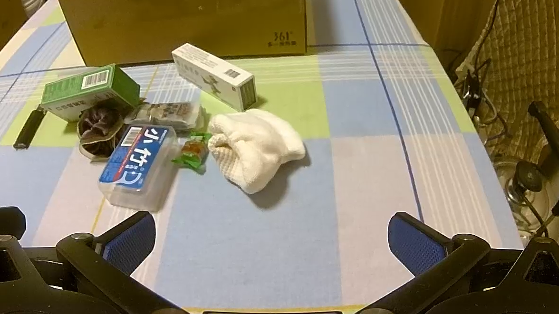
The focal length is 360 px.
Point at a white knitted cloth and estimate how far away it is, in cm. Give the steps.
Pixel: (250, 142)
Opposite edges: (230, 114), (275, 173)
Apparent span = √((275 − 230)² + (173 − 114)²) = 74 px
Real span ≈ 6.5 cm
Depth = focal length × real span / apparent span = 360 × 6.5 / 74 = 31.6 cm
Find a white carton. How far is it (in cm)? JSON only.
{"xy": [231, 85], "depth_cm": 37.0}
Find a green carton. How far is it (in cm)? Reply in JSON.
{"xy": [107, 85], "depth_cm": 33.6}
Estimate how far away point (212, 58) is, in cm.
40.7
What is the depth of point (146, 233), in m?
0.113
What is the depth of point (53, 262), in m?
0.073
